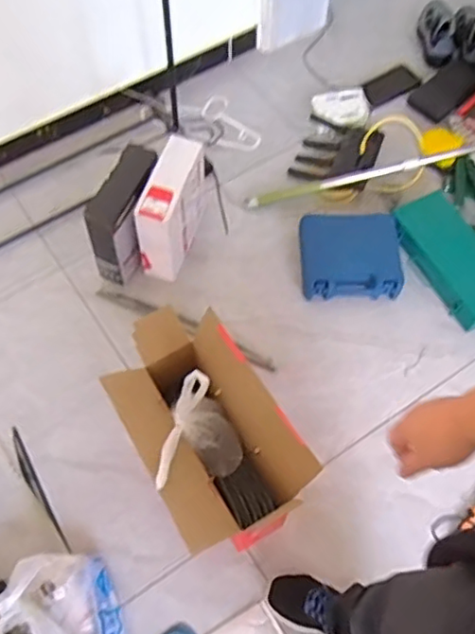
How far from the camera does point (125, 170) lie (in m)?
1.40

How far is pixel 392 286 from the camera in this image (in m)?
1.51

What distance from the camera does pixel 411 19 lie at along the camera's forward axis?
6.784ft

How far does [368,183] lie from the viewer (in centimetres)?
166.5

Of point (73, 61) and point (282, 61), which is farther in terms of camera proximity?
point (282, 61)

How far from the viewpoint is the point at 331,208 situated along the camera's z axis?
5.549 ft

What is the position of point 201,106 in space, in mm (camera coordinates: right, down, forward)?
(-108, -621, 1860)

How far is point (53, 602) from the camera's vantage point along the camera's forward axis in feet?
3.76

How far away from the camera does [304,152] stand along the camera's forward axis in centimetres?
175.6

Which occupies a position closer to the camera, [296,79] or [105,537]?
[105,537]

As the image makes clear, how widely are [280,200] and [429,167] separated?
1.353ft

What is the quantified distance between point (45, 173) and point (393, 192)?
0.96 meters

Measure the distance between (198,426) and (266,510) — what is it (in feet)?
0.83

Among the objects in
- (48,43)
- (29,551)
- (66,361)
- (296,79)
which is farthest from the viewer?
(296,79)

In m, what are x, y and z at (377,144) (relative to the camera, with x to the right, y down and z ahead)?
(0.377, -0.466, 1.703)

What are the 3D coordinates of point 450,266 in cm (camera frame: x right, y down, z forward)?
(52.2, -12.3, 152.9)

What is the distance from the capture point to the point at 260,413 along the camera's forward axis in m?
1.07

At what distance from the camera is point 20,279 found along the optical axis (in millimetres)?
1604

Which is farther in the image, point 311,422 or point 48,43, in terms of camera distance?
point 48,43

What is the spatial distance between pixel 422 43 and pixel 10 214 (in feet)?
4.41

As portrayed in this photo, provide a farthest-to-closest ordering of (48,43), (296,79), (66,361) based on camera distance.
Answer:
(296,79), (48,43), (66,361)

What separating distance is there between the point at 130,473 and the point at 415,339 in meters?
0.74

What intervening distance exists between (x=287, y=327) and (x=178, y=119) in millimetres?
683
